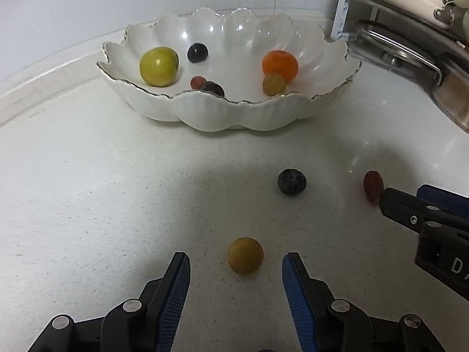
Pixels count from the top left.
Prompt: If the image were displayed upside down on a monitor, which of the round brownish-green fruit at pixel (244,253) or the green-yellow fruit at pixel (160,64) would a viewer see further up the screen?
Response: The round brownish-green fruit.

Prompt: To list the green-yellow fruit at pixel (160,64) after the round brownish-green fruit at pixel (244,253) when naming things across the image from one edge to the other, which edge, left or right, do you begin at?
Response: Right.

Prompt: Could the gripper sweep through the whole right half of the photo and hit the green-yellow fruit at pixel (160,64)?
Response: No.

Prompt: If the round brownish-green fruit at pixel (244,253) gets picked up only if it is not closer to the camera than the small yellow-brown fruit at pixel (274,85), does the round brownish-green fruit at pixel (244,253) get picked up?
Response: No.

Prompt: When a scanner sweeps this picture from top to bottom, does it reach the green-yellow fruit at pixel (160,64) later than the round brownish-green fruit at pixel (244,253)?
Response: No.

Prompt: Suppose a depth-based mist overlay is applied to the picture. Which of the orange fruit at pixel (283,62) or the round brownish-green fruit at pixel (244,253) would be hidden more by the mist?
Response: The orange fruit.

